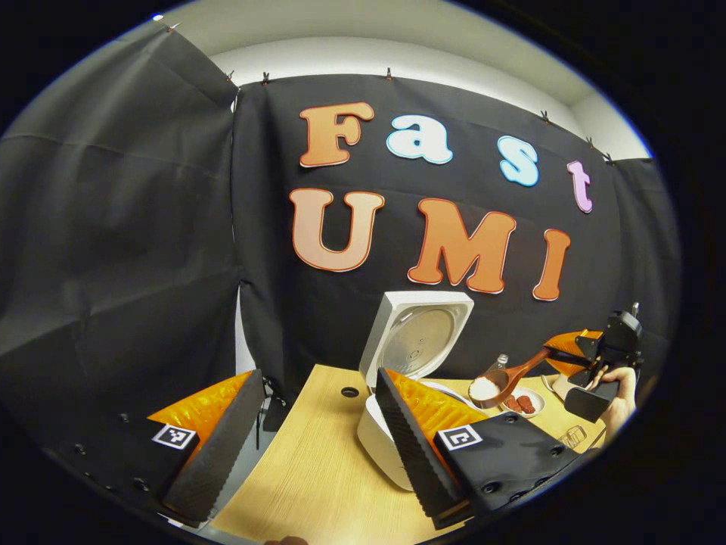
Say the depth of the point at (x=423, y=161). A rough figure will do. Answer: 73 cm.
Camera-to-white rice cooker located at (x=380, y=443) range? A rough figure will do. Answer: 35 cm.
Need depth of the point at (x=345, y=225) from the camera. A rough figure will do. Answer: 78 cm.
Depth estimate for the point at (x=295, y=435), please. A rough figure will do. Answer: 42 cm.
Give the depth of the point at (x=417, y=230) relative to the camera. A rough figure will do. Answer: 75 cm.
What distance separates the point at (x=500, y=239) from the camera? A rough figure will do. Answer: 73 cm.
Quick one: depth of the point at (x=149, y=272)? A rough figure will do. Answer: 40 cm.
